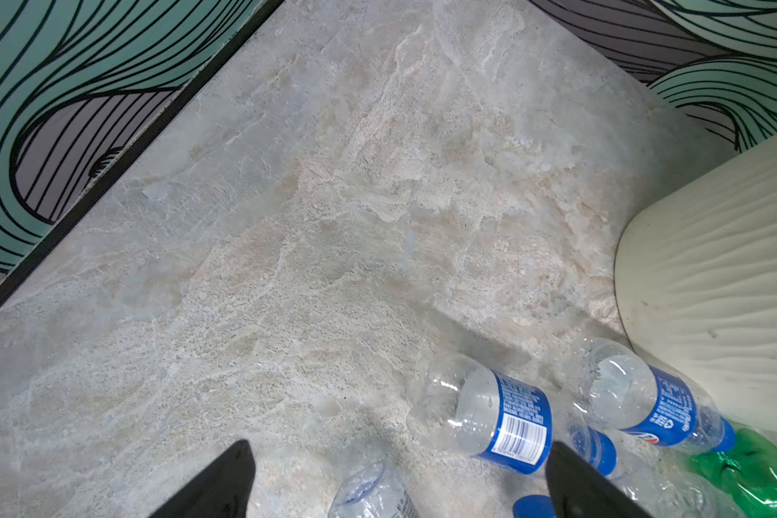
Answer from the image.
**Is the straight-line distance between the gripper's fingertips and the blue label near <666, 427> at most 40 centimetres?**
yes

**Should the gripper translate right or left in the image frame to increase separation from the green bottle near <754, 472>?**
left

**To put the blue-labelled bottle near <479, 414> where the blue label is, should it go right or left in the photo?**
right

